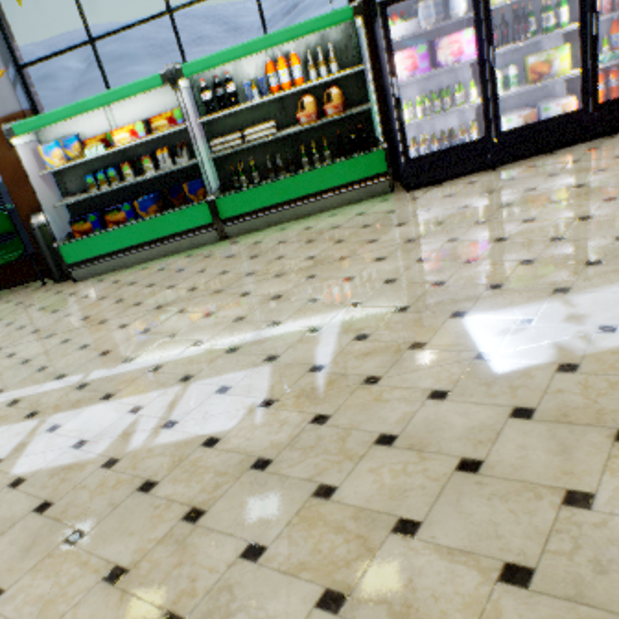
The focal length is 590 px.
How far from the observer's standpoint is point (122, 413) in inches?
150

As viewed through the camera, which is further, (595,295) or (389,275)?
(389,275)

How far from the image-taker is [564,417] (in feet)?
8.91

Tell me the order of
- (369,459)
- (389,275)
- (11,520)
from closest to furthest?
(369,459)
(11,520)
(389,275)

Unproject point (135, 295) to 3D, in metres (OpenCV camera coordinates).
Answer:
(-1.98, -0.13, 6.56)

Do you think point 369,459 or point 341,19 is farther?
point 341,19

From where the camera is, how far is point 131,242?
7751 millimetres

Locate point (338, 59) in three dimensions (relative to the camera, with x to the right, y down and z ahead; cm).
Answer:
(29, -299, 792)

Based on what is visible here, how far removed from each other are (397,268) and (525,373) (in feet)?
7.03

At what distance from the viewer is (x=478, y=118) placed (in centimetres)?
786

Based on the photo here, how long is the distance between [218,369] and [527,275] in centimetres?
222

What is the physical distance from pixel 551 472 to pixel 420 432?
63 cm

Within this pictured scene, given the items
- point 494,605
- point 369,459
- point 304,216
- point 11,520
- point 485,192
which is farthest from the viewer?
point 304,216

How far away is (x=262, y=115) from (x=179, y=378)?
16.2 ft

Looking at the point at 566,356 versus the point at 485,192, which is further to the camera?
the point at 485,192

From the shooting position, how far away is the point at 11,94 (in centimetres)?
786

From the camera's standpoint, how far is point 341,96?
764 cm

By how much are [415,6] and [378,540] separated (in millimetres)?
6687

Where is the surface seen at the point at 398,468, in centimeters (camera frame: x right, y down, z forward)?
(39, 73, 262)

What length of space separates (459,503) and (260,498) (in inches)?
34.6

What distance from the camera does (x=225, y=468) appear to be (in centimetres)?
292

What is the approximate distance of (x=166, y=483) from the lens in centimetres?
292

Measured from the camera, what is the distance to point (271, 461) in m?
2.89
